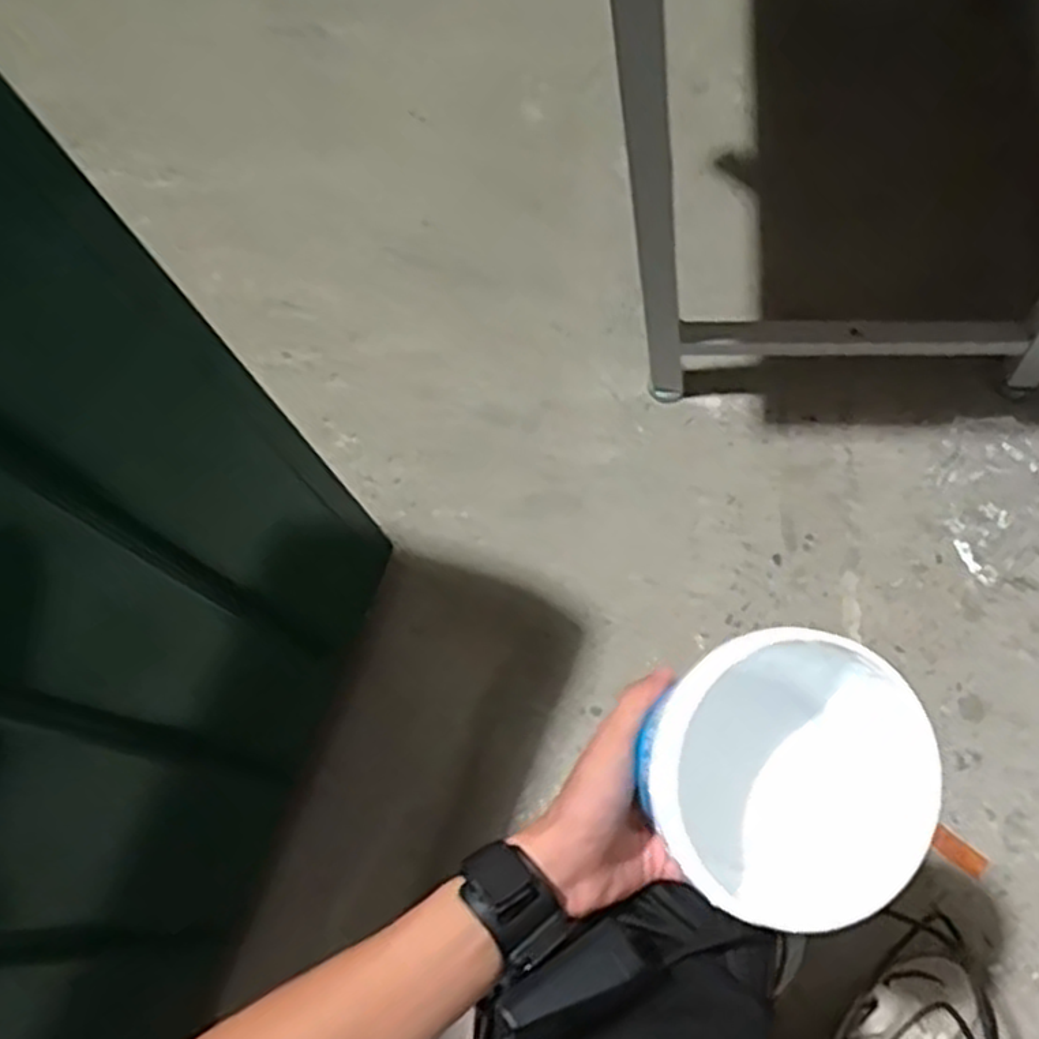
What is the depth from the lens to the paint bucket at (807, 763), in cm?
46.2
